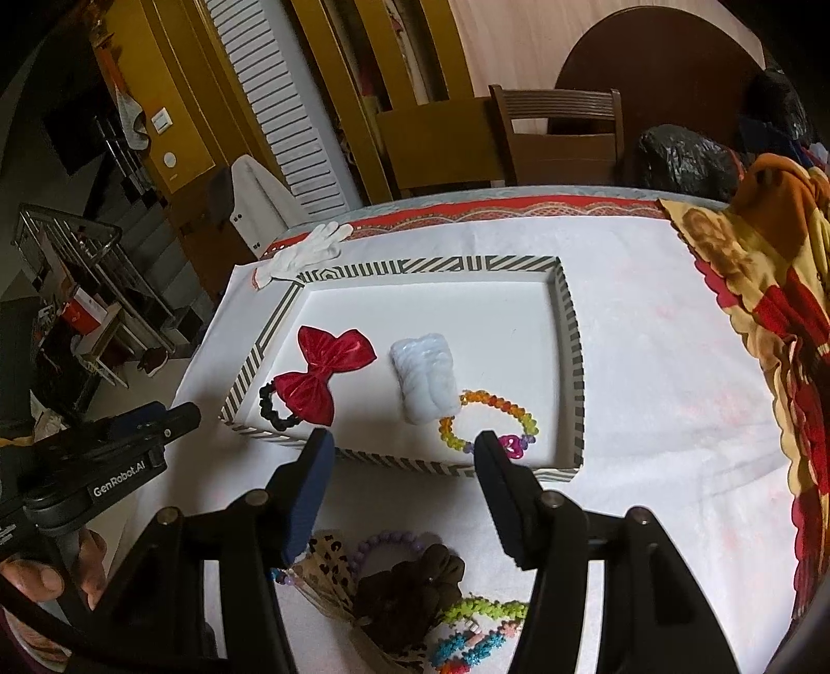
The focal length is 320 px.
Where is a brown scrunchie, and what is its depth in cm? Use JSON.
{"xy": [409, 591], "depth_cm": 16.7}
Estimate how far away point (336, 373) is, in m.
0.321
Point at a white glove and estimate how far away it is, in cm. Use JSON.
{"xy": [306, 252], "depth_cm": 50.5}
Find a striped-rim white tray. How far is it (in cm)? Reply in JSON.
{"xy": [568, 332], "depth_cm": 26.0}
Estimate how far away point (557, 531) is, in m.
0.061
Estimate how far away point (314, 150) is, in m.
0.894
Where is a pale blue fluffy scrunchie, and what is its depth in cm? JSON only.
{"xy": [426, 378], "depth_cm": 24.5}
